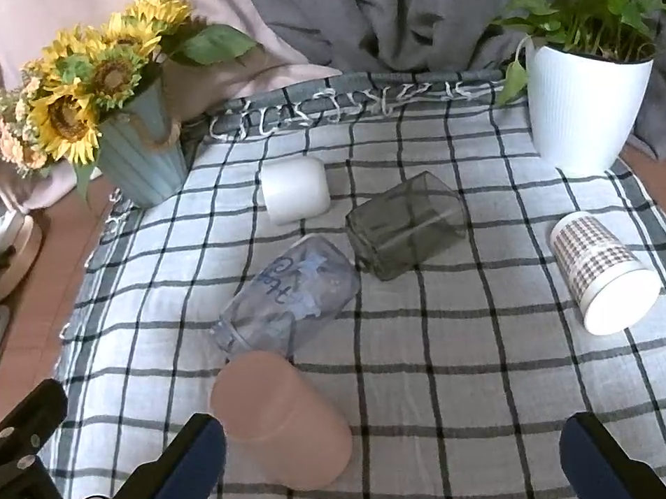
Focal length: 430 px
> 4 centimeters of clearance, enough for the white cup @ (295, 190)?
No
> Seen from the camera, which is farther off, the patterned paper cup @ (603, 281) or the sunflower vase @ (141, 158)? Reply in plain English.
Between the patterned paper cup @ (603, 281) and the sunflower vase @ (141, 158), the one lying at greater depth is the sunflower vase.
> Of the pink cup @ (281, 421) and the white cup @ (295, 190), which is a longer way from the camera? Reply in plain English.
Depth comparison of the pink cup @ (281, 421) and the white cup @ (295, 190): the farther is the white cup.
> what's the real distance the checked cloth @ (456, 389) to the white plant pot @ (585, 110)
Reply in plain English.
From the checked cloth @ (456, 389) to the white plant pot @ (585, 110) it is 30.3 centimeters.
